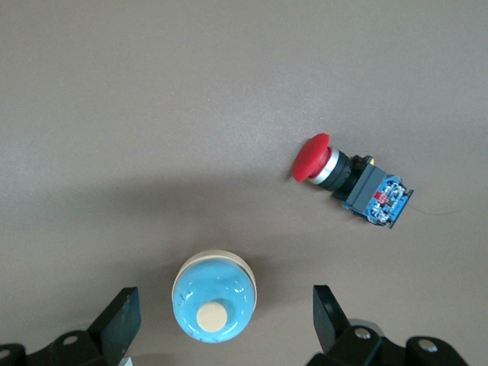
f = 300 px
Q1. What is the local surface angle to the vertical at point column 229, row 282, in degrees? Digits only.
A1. 50

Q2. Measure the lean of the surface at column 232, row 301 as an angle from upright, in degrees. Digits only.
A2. 64

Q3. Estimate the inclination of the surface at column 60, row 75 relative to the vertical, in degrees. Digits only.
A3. 90

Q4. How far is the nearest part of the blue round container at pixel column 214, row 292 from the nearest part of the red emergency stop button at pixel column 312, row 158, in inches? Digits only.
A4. 2.8

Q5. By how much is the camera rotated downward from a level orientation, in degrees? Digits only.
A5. 85

